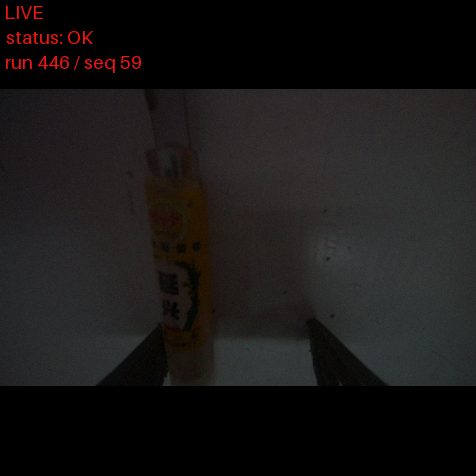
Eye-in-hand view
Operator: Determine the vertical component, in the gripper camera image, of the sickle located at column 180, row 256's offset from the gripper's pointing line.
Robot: Up 5.2 cm
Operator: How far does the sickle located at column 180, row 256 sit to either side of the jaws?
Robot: Left 2.2 cm
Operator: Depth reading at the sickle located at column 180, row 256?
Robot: About 6.4 cm
